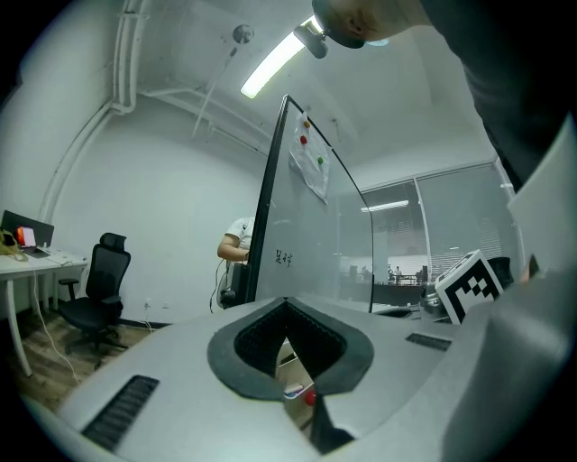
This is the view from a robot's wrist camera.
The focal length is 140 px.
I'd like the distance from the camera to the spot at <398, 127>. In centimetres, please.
Approximately 163.8 cm.
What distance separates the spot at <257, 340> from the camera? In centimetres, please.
The spot at <257, 340> sits about 6.7 cm away.
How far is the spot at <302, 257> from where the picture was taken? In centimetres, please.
The camera is 32.5 cm from the spot at <302, 257>.
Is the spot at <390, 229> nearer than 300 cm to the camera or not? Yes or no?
Yes
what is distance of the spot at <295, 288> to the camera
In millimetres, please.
296 mm.
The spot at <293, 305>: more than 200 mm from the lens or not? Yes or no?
No
